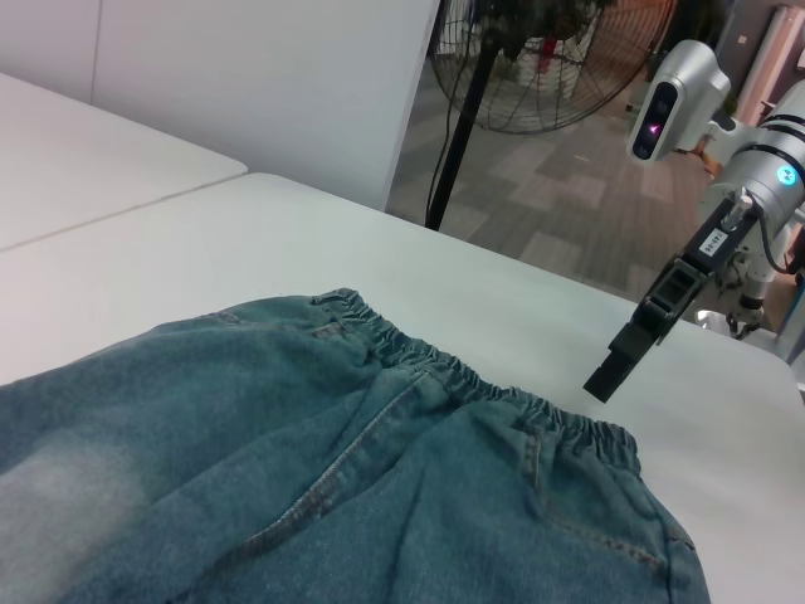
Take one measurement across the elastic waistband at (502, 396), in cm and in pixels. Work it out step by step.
True size ≈ 22.2 cm
Edges: (313, 300), (639, 466)
Apparent size = √((639 - 313)² + (466 - 300)²) = 366 px
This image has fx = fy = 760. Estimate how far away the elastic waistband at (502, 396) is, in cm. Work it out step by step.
Depth = focal length × true size / apparent size = 760 × 22.2 / 366 = 46.1 cm
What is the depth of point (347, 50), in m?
0.832
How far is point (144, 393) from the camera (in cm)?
36.3
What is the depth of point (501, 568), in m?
0.337
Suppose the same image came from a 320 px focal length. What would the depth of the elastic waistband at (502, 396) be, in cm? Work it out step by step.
Depth = focal length × true size / apparent size = 320 × 22.2 / 366 = 19.4 cm
